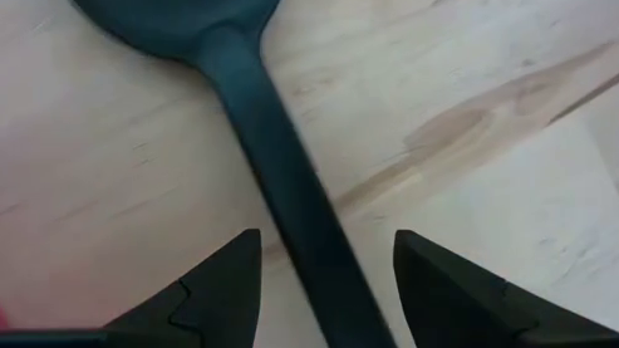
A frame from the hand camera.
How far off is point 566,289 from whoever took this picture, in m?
Roughly 0.156 metres.
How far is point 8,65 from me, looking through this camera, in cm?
Maybe 11.9 centimetres.
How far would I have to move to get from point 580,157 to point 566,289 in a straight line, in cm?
5.0 centimetres or so.
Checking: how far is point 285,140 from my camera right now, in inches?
About 4.8 inches from the camera.
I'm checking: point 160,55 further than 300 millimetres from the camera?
no
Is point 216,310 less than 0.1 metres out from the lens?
yes
